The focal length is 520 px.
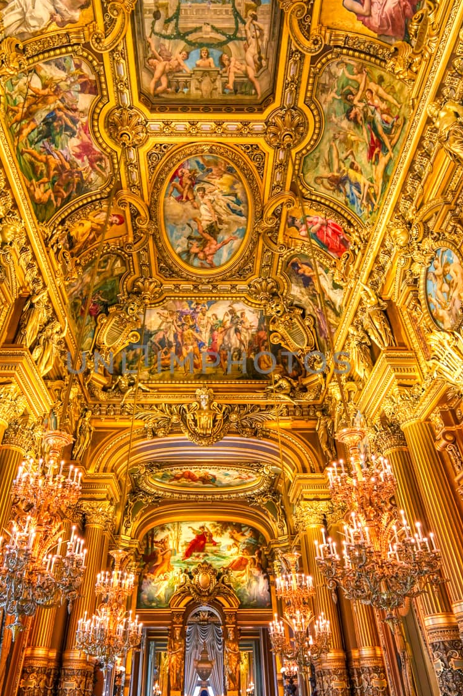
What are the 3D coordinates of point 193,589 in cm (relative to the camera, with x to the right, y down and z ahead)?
(-182, 1139, 2403)

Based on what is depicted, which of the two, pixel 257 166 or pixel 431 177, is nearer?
pixel 431 177

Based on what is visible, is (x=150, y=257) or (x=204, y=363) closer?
(x=150, y=257)

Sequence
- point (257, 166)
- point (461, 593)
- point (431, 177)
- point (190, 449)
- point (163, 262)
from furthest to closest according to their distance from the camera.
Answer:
point (190, 449)
point (163, 262)
point (257, 166)
point (431, 177)
point (461, 593)

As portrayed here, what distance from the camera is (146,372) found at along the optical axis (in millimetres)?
15952

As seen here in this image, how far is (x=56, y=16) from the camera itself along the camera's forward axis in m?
8.59

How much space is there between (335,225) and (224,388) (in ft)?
20.3

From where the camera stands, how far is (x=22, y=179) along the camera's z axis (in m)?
9.35

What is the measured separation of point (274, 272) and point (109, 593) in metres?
8.98

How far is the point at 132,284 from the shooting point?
1417cm

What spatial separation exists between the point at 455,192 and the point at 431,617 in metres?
6.33

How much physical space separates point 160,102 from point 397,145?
4838mm

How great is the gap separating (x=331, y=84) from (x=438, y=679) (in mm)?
10160

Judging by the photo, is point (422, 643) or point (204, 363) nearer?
point (422, 643)

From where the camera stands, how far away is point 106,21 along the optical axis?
29.4ft

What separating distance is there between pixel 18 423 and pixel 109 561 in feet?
30.3

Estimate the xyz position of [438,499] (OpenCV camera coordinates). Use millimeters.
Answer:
(3191, 2358, 8134)

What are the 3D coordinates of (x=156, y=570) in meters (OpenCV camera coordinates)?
(-3.63, 10.79, 24.66)

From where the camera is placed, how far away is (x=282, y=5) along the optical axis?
8.80m

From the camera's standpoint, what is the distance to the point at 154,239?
1324cm

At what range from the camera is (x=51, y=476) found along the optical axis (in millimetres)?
8309

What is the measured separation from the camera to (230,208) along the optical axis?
12.8 m

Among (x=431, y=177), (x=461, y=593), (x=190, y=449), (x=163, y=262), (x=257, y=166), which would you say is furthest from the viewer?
(x=190, y=449)
